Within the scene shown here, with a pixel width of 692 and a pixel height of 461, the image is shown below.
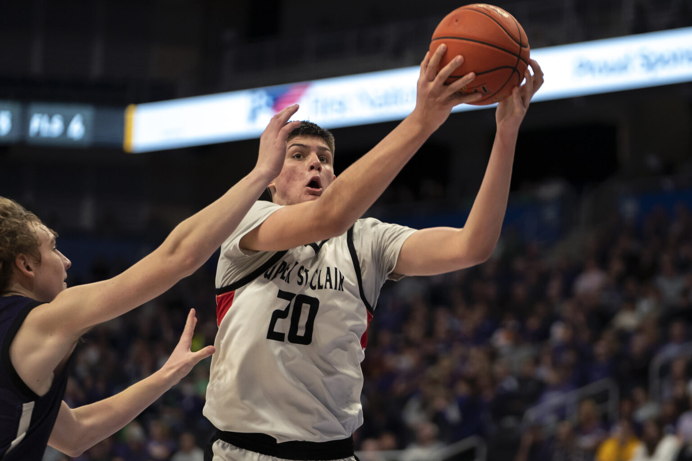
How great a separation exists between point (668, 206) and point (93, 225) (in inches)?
647

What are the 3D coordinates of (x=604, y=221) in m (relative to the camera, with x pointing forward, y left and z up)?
(17.06, -5.76, 0.20)

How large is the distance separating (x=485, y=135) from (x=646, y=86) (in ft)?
24.7

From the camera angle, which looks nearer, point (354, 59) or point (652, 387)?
point (652, 387)

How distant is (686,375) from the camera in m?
9.65

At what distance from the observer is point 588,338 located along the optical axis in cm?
1142

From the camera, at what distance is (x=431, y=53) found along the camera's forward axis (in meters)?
2.86

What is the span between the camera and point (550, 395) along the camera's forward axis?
10.7 metres

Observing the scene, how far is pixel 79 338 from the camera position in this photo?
8.96ft

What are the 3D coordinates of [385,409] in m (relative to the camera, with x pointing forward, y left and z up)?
(11.27, -0.59, -2.63)

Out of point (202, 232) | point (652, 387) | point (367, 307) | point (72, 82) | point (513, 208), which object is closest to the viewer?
point (202, 232)

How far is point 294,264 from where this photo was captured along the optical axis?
3.42m

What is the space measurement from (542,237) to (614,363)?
22.7ft

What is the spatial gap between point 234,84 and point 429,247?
18.1 m

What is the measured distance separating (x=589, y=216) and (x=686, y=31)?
460 cm

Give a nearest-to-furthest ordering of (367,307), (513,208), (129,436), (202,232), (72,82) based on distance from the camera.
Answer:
(202,232) → (367,307) → (129,436) → (513,208) → (72,82)

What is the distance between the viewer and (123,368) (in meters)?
15.2

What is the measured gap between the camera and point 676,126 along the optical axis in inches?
757

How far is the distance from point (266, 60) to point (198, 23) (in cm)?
462

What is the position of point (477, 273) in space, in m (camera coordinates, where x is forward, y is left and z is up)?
(15.56, -2.67, -0.87)

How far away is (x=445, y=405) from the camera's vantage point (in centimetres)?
1095

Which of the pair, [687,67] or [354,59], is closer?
[687,67]

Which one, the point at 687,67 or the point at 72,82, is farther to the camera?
the point at 72,82
